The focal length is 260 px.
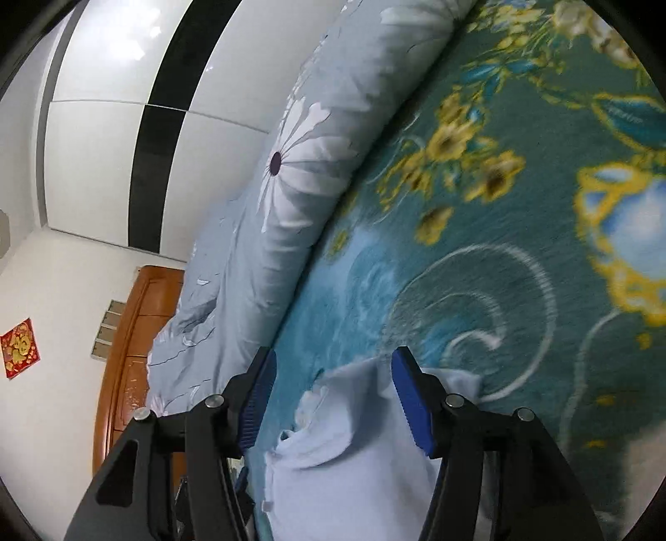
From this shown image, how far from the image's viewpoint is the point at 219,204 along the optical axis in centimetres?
130.3

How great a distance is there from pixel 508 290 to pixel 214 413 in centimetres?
13.4

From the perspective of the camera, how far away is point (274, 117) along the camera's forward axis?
45.56 inches

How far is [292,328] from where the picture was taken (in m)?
0.353

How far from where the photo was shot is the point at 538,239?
9.0 cm

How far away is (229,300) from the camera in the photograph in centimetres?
54.3

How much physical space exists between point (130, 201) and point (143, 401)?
1.277 meters

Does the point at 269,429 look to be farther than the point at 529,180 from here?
Yes

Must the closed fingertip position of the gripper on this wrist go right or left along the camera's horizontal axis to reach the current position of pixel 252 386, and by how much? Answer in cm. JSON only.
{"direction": "left", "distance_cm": 3.1}

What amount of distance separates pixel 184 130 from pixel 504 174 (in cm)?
157.0

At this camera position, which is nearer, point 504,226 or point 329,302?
point 504,226

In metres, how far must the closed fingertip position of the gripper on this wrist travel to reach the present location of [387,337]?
0.063

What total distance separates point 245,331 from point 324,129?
12.78 inches

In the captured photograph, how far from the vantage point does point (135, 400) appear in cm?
79.2

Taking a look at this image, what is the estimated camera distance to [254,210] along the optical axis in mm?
436

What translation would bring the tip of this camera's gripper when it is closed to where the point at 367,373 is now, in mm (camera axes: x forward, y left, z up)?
(45, -25, -26)

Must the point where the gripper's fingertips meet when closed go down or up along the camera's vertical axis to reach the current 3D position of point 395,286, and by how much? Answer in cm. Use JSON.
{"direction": "up", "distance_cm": 3.6}

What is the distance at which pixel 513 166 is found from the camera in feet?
0.339

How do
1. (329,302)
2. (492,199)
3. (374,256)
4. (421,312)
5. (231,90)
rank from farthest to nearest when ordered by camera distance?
(231,90) > (329,302) > (374,256) > (421,312) > (492,199)

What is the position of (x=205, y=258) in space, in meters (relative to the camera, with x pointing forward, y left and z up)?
(0.989, 0.538, 0.120)

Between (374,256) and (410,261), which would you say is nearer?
(410,261)

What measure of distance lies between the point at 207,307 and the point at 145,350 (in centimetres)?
56.9

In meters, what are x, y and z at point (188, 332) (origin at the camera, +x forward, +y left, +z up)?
(0.785, 0.500, -0.161)

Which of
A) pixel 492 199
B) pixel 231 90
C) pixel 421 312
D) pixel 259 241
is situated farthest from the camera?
pixel 231 90

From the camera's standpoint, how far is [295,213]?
0.272 m

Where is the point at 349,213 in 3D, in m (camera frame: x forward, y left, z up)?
(0.265, -0.018, 0.078)

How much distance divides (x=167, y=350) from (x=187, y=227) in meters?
1.047
